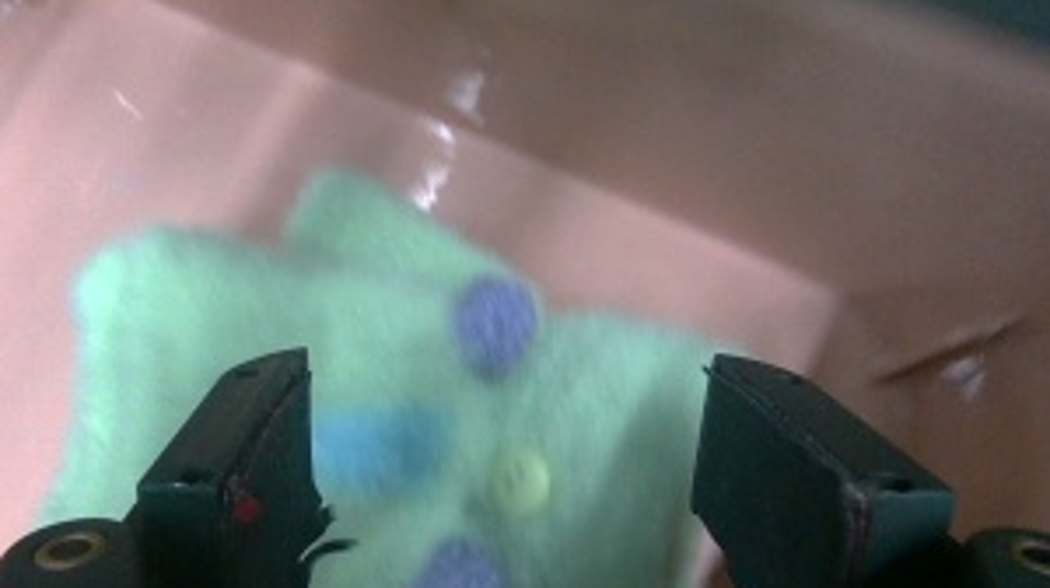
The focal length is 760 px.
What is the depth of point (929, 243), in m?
0.120
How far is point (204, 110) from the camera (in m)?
0.190
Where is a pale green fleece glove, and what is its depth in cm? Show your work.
Pixel: (397, 369)
Edge pixels: (73, 295), (703, 558)
Apparent size = √((703 − 73)² + (558 − 295)²) = 683 px
Actual size ≈ 10.0 cm
Depth = focal length × actual size / apparent size = 760 × 10.0 / 683 = 11.1 cm
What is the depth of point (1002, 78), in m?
0.088
